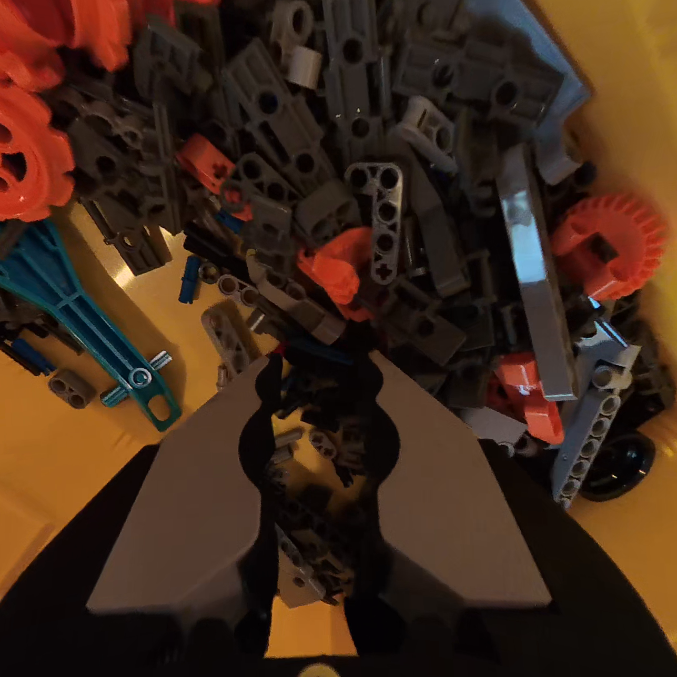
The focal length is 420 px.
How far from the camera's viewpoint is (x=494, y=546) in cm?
6.8

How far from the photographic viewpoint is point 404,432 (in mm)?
96

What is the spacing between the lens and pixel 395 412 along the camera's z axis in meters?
0.10

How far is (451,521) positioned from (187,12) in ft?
0.39

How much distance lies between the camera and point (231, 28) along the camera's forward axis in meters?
0.11

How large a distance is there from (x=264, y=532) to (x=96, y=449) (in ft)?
0.37

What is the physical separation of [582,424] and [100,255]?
171mm

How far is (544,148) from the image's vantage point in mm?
117

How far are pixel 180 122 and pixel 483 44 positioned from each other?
7.5 cm

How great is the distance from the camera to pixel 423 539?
69mm

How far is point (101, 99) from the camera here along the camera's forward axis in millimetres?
114

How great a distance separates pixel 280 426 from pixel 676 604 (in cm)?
14.5

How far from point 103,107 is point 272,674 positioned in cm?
13.0

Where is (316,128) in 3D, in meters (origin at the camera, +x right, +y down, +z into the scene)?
(-0.006, -0.052, 0.117)

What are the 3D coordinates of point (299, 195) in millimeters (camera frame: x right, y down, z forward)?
(-11, -37, 123)

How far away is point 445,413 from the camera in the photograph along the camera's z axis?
0.338 feet

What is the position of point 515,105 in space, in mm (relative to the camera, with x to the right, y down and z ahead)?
(43, -55, 115)

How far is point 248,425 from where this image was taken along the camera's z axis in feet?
0.32
